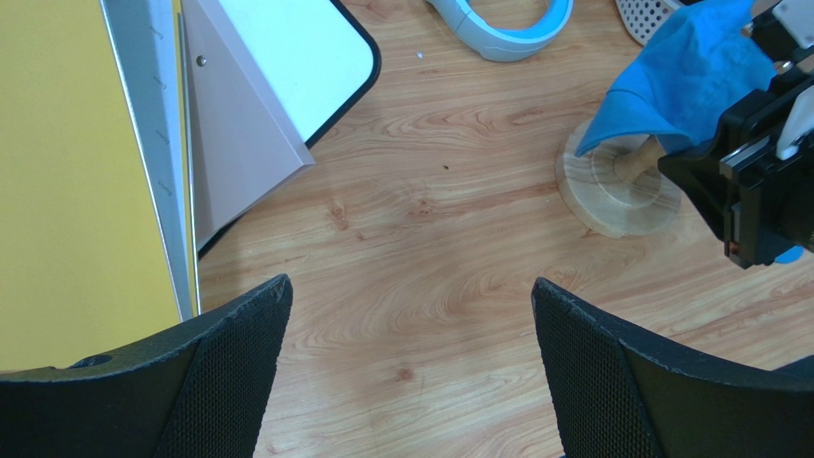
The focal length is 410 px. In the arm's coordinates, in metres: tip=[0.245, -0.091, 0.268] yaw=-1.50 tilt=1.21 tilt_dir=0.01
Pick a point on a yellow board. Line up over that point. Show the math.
Yellow board: at (57, 172)
Spot straight below the gripper: (369, 341)
Offset right in the image ≈ -0.218 m
Offset up in the image ≈ 0.095 m
Image right, in the arm's axes = (cos(yaw), sin(yaw)) = (cos(-1.50), sin(-1.50)) = (0.071, -0.997)
Image up, in the arm's axes = (-sin(yaw), cos(yaw)) = (0.997, 0.071)
Move = offset right × image right + offset up × image up = -0.218 × (0.071, -0.997) + 0.095 × (0.997, 0.071) = (0.079, 0.224) m
Goal = tip + move = (0.245, -0.091) + (0.079, 0.224) = (0.324, 0.133) m
Distance to move = √(0.079² + 0.224²) = 0.238 m
Lined up already (within 0.02 m)? 0.238 ≥ 0.02, so no
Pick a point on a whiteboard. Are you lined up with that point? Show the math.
Whiteboard: at (306, 57)
Spot straight below the gripper: (369, 341)
Offset right in the image ≈ -0.065 m
Offset up in the image ≈ 0.201 m
Image right, in the arm's axes = (cos(yaw), sin(yaw)) = (cos(-1.50), sin(-1.50)) = (0.071, -0.997)
Image up, in the arm's axes = (-sin(yaw), cos(yaw)) = (0.997, 0.071)
Move = offset right × image right + offset up × image up = -0.065 × (0.071, -0.997) + 0.201 × (0.997, 0.071) = (0.196, 0.079) m
Goal = tip + move = (0.245, -0.091) + (0.196, 0.079) = (0.441, -0.012) m
Distance to move = √(0.196² + 0.079²) = 0.211 m
Lined up (within 0.02 m)? 0.211 ≥ 0.02, so no
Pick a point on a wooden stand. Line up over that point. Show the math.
Wooden stand: at (611, 191)
Spot straight below the gripper: (369, 341)
Offset right in the image ≈ 0.265 m
Offset up in the image ≈ 0.168 m
Image right, in the arm's axes = (cos(yaw), sin(yaw)) = (cos(-1.50), sin(-1.50)) = (0.071, -0.997)
Image up, in the arm's axes = (-sin(yaw), cos(yaw)) = (0.997, 0.071)
Move = offset right × image right + offset up × image up = 0.265 × (0.071, -0.997) + 0.168 × (0.997, 0.071) = (0.186, -0.252) m
Goal = tip + move = (0.245, -0.091) + (0.186, -0.252) = (0.431, -0.343) m
Distance to move = √(0.186² + (-0.252)²) = 0.313 m
Lined up already (within 0.02 m)? 0.313 ≥ 0.02, so no
